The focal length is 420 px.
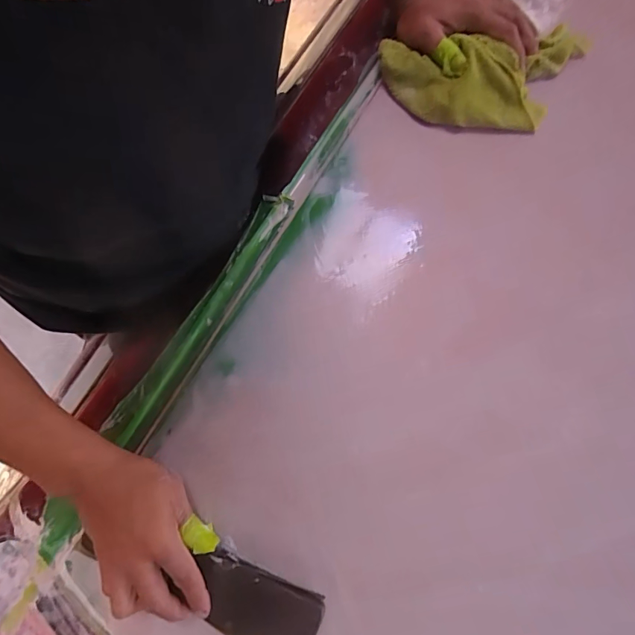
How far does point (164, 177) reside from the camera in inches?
15.31

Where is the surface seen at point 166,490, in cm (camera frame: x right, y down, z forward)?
(-13.1, 15.0, 36.2)

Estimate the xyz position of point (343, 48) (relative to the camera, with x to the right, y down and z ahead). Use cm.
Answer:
(3.1, -32.0, 49.3)

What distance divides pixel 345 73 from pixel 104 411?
45.5 centimetres

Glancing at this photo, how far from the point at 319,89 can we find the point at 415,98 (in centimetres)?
11.3

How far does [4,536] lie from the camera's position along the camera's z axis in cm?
44.0

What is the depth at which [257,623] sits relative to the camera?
1.185ft

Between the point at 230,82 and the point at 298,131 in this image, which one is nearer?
the point at 230,82

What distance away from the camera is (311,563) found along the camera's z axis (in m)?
0.39

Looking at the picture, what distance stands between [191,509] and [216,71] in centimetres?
39.3

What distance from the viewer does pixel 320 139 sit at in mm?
459

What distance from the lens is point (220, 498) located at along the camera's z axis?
1.303 feet

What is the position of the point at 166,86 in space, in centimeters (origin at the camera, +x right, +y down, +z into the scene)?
(-13.1, -20.1, 36.1)

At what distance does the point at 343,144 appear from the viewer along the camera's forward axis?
458mm

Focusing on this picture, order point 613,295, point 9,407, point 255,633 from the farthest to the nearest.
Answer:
1. point 613,295
2. point 255,633
3. point 9,407

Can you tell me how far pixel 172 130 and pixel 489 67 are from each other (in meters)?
0.32

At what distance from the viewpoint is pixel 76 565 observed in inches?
16.03

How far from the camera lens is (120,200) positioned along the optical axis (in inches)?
14.68

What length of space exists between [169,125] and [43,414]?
26.9 centimetres

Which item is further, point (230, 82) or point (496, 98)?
point (496, 98)

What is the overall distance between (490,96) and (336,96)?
164 mm

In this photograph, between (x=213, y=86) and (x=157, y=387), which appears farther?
(x=157, y=387)

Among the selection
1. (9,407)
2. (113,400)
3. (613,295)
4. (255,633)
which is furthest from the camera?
(613,295)
